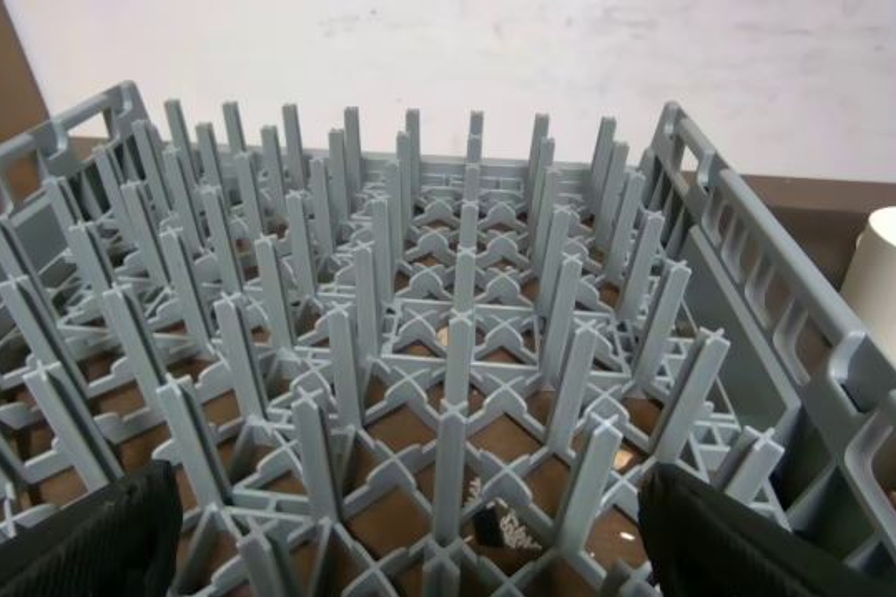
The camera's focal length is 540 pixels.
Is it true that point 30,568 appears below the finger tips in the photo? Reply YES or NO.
YES.

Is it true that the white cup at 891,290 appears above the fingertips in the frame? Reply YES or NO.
YES.

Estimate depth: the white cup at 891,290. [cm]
Maybe 29.5cm.

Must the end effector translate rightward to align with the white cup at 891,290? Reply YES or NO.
YES

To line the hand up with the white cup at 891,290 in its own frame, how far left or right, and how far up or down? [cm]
It's 26.5cm right and 5.3cm down.

